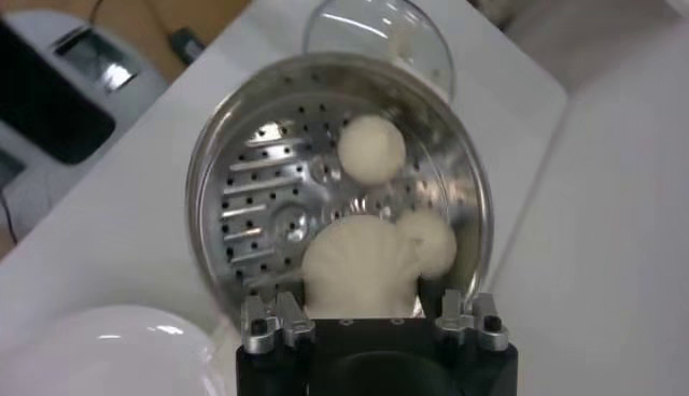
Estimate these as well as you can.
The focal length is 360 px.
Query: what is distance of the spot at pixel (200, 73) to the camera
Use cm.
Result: 52.8 cm
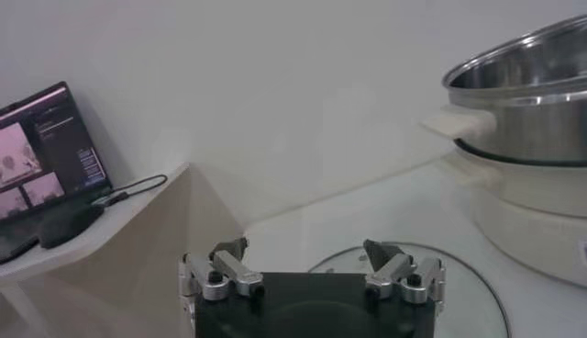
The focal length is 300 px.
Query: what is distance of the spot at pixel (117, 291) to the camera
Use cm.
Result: 82.6 cm
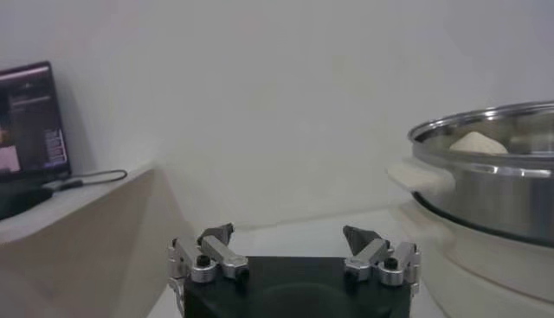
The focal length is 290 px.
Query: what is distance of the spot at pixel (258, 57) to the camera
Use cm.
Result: 58.8 cm
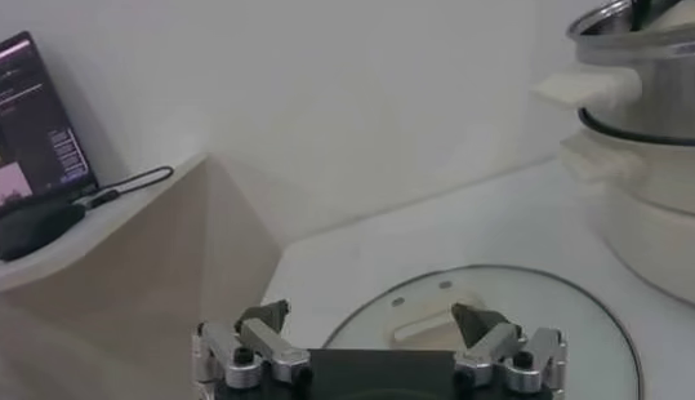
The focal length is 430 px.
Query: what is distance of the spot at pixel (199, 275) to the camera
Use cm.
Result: 78.5 cm
